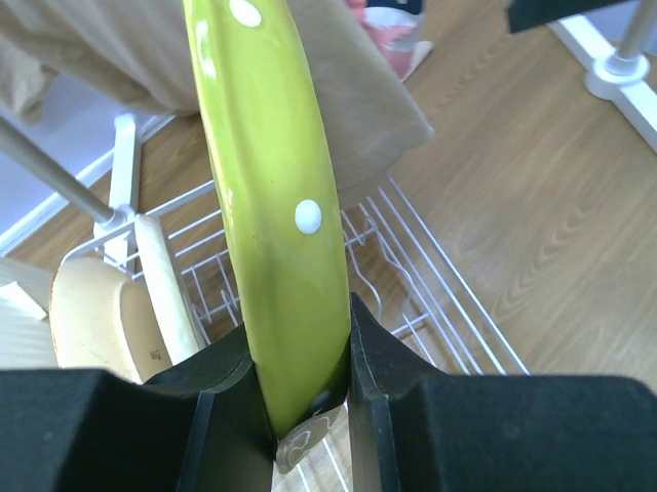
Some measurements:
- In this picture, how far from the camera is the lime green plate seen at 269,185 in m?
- Roughly 0.079 meters.
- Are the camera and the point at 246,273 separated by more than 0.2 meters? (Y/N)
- N.
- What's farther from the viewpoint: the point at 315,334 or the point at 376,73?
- The point at 376,73.
